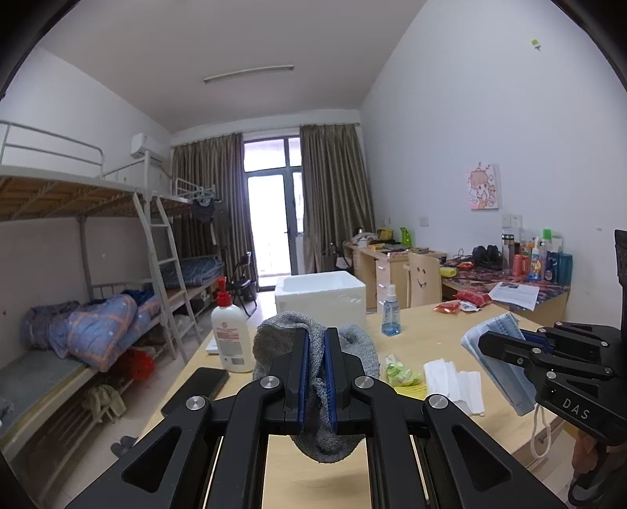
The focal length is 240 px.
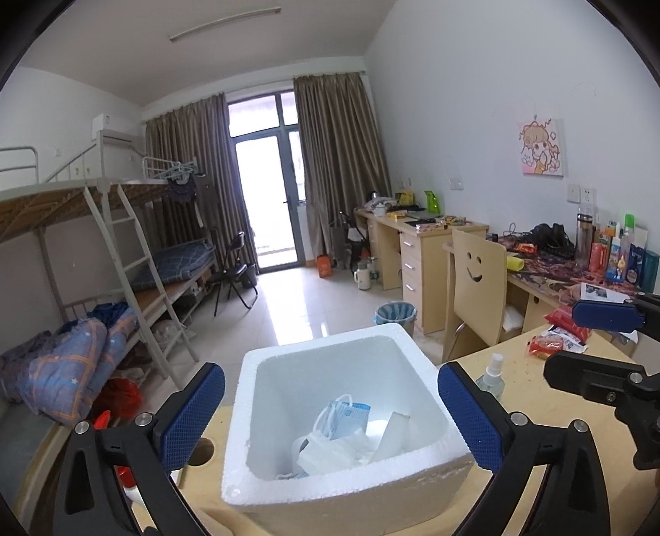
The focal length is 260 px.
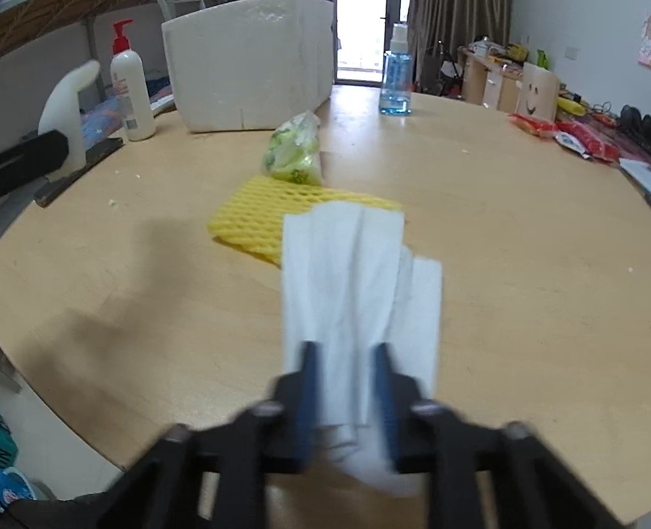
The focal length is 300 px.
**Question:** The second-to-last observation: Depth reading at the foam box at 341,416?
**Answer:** About 21.8 cm from the camera.

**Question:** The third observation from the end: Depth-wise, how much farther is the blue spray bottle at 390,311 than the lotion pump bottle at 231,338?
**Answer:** It's 13.1 cm deeper.

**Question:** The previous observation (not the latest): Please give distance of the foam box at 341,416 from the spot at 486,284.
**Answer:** Around 85.0 cm.

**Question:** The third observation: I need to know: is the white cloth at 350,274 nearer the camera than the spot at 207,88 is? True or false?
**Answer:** True

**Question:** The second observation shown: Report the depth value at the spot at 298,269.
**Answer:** Depth: 362.0 cm.

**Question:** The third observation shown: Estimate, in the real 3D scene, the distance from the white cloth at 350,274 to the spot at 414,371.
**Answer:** My estimate is 5.1 cm.

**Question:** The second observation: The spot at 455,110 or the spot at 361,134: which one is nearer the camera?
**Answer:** The spot at 455,110 is in front.

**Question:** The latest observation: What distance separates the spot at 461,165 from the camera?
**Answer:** Looks like 25.8 cm.

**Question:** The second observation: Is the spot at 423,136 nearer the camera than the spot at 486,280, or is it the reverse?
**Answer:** Looks like the spot at 486,280.

